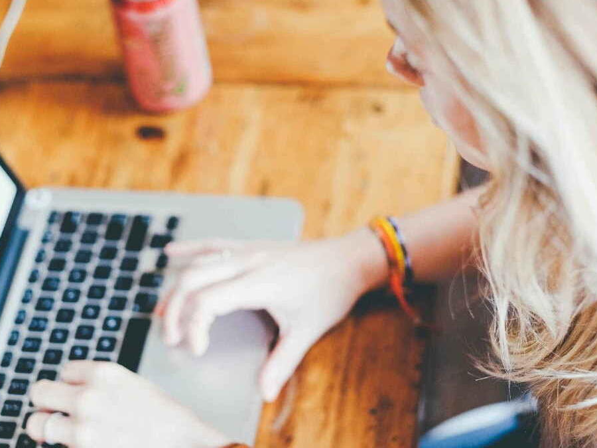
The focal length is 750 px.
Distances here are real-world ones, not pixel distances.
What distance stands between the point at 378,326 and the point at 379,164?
0.19 metres

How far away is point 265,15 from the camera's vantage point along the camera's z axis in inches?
37.1

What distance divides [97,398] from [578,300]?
15.5 inches

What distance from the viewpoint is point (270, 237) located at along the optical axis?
766 mm

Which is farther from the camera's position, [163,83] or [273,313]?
[163,83]

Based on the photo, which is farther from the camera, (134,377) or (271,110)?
(271,110)

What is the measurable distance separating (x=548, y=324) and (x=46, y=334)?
444 millimetres

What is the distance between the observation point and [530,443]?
63cm

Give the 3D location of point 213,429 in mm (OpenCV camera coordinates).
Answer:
(-71, 172, 624)

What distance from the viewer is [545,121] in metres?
0.42

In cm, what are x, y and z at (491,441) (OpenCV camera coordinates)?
(15, 17, 61)

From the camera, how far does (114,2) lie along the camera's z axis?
29.7 inches

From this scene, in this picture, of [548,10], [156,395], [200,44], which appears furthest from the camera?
[200,44]

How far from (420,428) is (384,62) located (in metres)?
0.43

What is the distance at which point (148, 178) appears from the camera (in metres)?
0.83

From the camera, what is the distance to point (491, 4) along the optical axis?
42 centimetres

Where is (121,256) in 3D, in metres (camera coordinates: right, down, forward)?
(-0.18, 0.03, 0.74)

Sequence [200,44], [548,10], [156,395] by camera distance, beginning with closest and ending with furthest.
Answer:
1. [548,10]
2. [156,395]
3. [200,44]

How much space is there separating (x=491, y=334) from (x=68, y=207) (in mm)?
459

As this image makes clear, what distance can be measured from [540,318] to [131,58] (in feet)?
1.63

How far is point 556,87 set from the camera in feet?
1.38

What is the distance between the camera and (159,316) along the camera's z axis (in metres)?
0.70

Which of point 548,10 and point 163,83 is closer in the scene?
point 548,10
